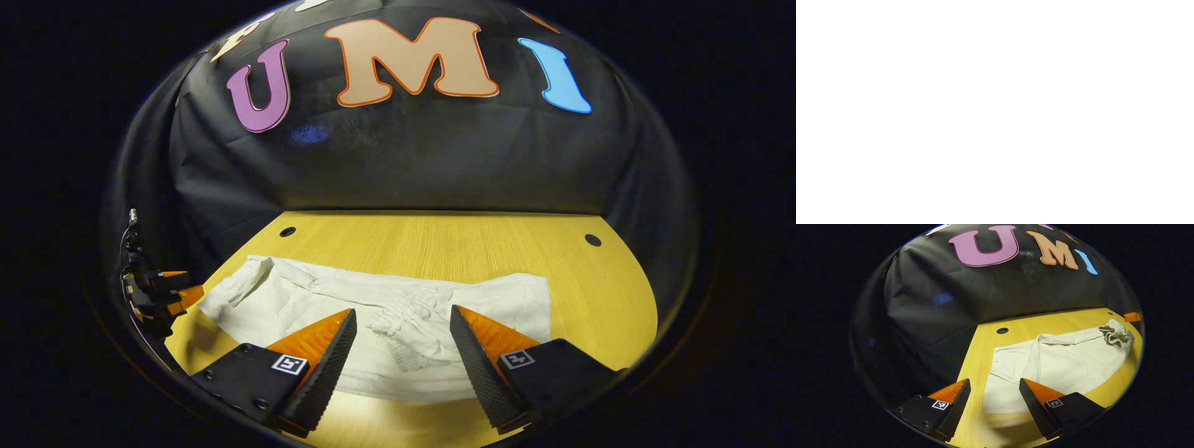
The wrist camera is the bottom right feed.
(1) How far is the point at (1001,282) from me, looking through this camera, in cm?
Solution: The depth is 37.9 cm.
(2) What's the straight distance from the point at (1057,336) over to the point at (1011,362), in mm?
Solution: About 176 mm apart.
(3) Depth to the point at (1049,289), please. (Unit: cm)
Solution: Roughly 39.7 cm.
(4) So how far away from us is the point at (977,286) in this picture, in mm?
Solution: The point at (977,286) sits about 378 mm away.
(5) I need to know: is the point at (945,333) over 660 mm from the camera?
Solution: No
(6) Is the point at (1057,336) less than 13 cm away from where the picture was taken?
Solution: No
